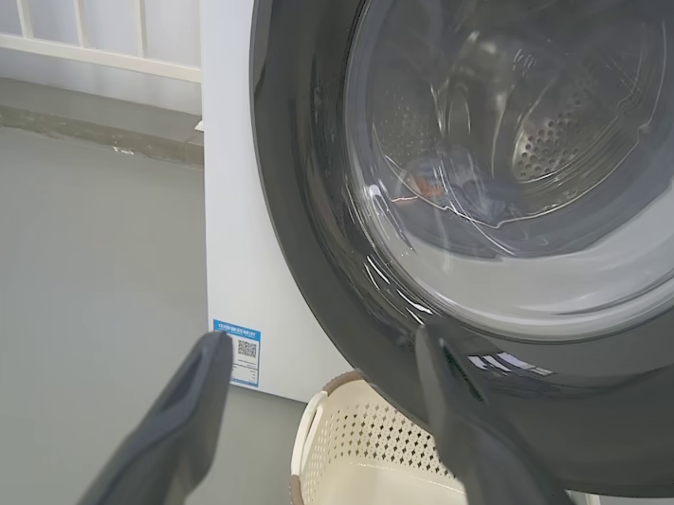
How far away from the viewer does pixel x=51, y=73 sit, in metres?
The camera is 1.253 m from pixel x=51, y=73.
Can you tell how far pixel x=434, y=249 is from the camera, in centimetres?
It's 46.3 cm away.
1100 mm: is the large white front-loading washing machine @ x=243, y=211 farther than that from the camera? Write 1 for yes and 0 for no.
0
